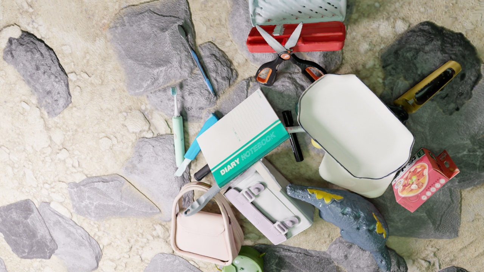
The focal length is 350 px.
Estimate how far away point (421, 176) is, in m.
0.724
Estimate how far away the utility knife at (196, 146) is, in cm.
90.8
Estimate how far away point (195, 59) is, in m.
0.831
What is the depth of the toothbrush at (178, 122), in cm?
90.9
